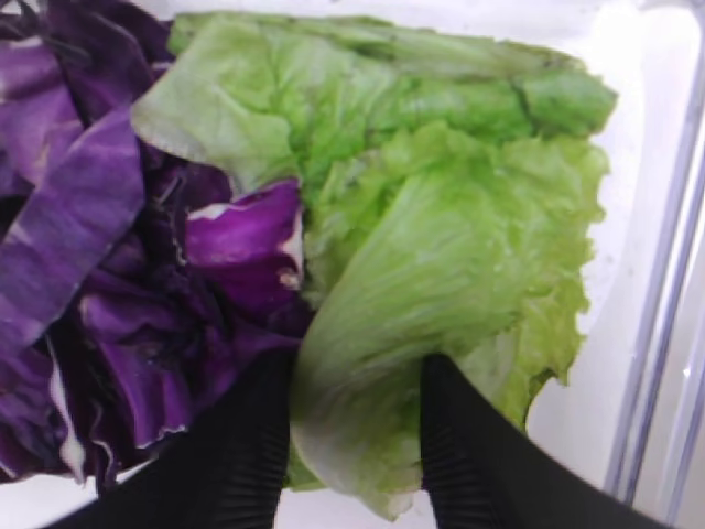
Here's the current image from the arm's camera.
Query: Which side of the light-green lettuce located at [442, 220], right or left in the camera view, faces away from the purple cabbage located at [110, 277]?
Result: right
Query: From the camera's view, does putting your hand on the left side of the purple cabbage located at [110, 277] and pushing move the purple cabbage located at [110, 277] toward the light-green lettuce located at [442, 220]?
Result: yes
